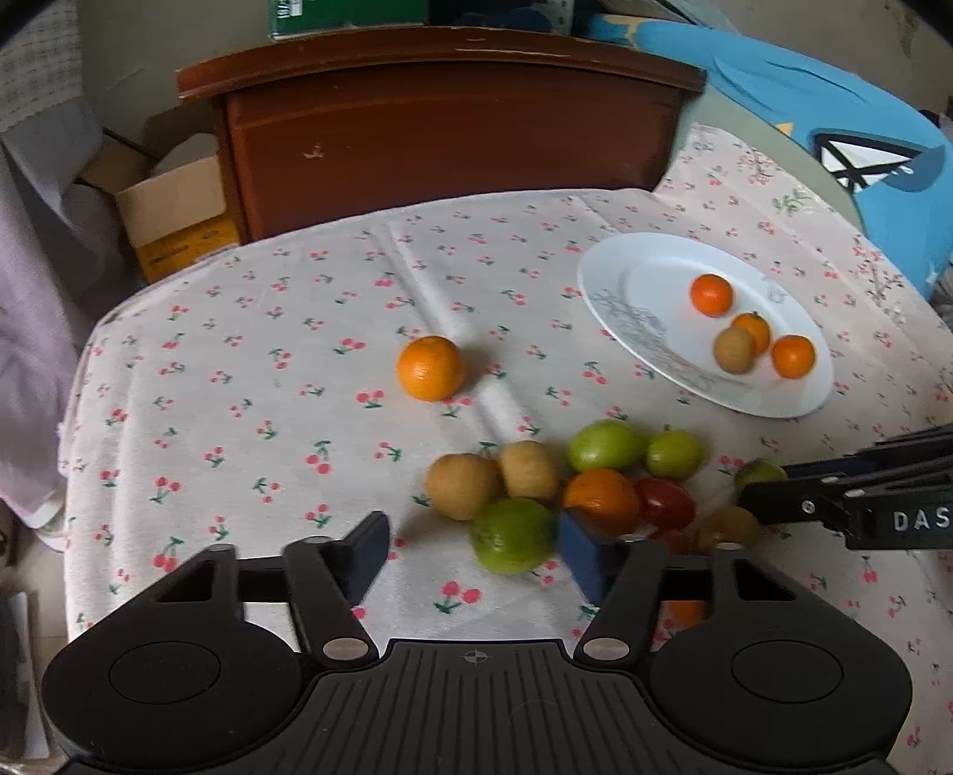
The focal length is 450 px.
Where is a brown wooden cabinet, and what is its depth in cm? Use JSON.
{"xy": [452, 119], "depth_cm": 31.2}
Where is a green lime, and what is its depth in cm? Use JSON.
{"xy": [513, 535], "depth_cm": 15.4}
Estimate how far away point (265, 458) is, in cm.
19.5
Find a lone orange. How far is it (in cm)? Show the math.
Location: (430, 366)
Opposite edges: (395, 369), (465, 369)
Size in pixels = 465 - 395 = 70 px
Physical size ≈ 3.4 cm
Distance from the camera = focal length × physical size / size in pixels = 450 × 3.4 / 70 = 21.9 cm
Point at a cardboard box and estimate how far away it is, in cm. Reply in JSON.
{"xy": [173, 208], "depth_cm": 35.1}
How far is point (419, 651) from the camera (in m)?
0.06
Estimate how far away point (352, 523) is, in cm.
17.7
